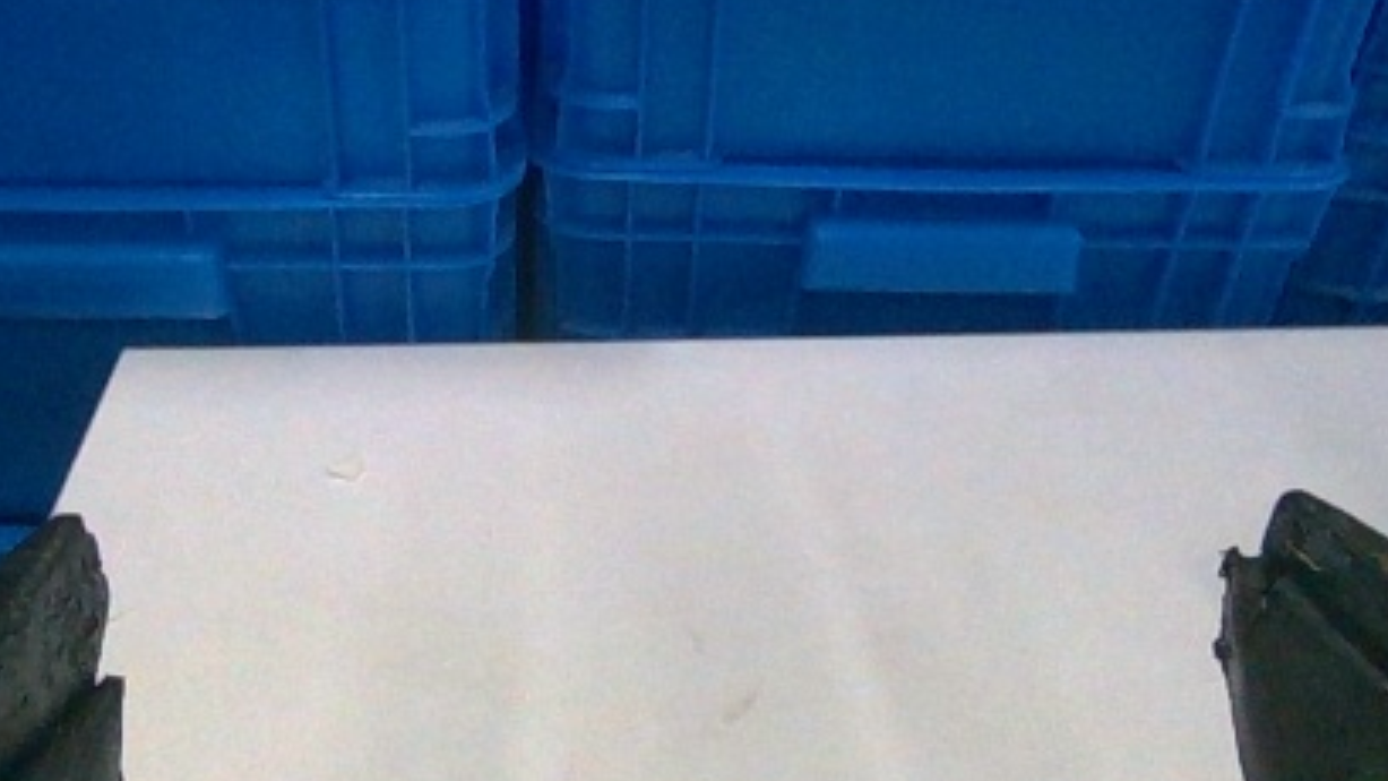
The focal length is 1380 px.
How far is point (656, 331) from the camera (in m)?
0.553
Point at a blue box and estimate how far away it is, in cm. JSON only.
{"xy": [646, 252], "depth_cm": 53.4}
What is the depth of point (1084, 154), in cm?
51.6
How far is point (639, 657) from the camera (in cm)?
38.0
